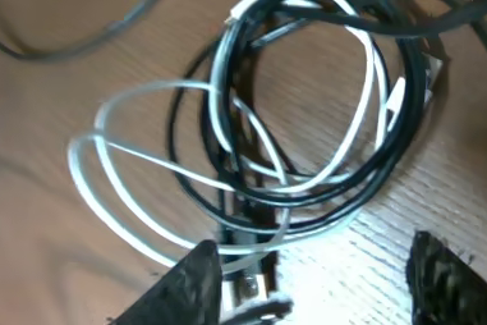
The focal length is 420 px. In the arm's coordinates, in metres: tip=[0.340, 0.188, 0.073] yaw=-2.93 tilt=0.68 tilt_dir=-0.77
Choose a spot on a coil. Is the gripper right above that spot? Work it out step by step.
Coil: pixel (308, 101)
Spot straight below the gripper: (387, 234)
Error right in the picture ≈ -0.035 m
Error up in the picture ≈ 0.058 m
Picture right, in the arm's axes = (cos(yaw), sin(yaw)) = (cos(-2.93), sin(-2.93)) = (-0.978, -0.210)
Picture up, in the arm's axes = (-sin(yaw), cos(yaw)) = (0.210, -0.978)
Move = error right × picture right + error up × picture up = -0.035 × (-0.978, -0.210) + 0.058 × (0.210, -0.978) = (0.046, -0.049) m
Goal = tip + move = (0.340, 0.188) + (0.046, -0.049) = (0.386, 0.139) m
Length of the move = √(0.046² + (-0.049)²) = 0.067 m
Lined up (within 0.02 m)? 0.067 ≥ 0.02, so no
